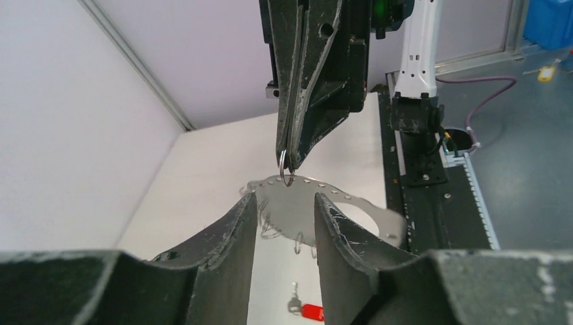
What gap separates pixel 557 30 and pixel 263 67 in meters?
0.714

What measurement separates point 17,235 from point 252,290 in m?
0.503

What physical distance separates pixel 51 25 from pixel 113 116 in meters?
0.253

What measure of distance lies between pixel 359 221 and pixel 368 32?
430mm

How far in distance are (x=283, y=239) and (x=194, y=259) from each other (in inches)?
21.61

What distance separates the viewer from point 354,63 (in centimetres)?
19.8

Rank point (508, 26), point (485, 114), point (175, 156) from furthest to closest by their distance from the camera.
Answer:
point (175, 156), point (508, 26), point (485, 114)

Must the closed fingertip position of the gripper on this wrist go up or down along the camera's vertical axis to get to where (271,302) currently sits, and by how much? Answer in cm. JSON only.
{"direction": "down", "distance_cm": 23.2}

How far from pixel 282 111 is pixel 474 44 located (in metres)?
0.801

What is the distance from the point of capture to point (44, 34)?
694 mm

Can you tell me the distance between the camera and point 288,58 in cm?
17.2

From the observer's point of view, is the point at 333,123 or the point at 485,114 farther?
the point at 485,114

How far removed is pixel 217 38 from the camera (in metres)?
0.833

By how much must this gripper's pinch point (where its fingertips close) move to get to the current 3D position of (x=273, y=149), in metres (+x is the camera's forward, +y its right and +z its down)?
(0.659, -0.037, -0.058)

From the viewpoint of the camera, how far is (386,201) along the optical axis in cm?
57.9

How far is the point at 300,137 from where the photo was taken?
0.529 feet

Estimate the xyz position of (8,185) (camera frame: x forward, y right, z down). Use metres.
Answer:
(0.594, -0.576, 0.044)

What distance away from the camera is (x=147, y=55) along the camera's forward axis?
0.907 meters

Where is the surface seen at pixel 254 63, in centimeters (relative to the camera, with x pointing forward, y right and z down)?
(87.7, -10.2, -30.1)

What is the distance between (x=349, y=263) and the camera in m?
0.066

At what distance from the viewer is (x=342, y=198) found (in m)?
0.610

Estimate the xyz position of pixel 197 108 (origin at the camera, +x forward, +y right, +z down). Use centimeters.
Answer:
(104.2, -32.5, -19.7)

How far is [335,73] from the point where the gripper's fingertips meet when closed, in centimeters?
10.0

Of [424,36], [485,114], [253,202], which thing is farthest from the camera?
[485,114]

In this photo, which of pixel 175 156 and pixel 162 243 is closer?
pixel 162 243

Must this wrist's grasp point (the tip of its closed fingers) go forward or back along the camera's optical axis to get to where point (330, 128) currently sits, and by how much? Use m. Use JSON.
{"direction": "forward", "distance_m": 0.055}
